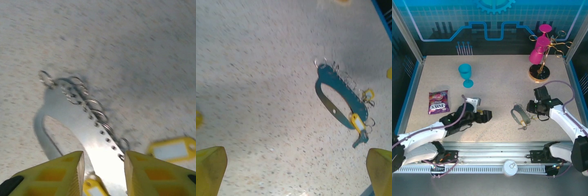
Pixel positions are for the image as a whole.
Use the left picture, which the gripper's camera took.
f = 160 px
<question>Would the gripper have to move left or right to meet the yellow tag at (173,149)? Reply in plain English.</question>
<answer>The yellow tag at (173,149) lies to the gripper's right.</answer>
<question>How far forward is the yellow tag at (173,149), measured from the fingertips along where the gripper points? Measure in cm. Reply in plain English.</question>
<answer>To be level with the yellow tag at (173,149), the gripper must still advance 5.2 cm.</answer>
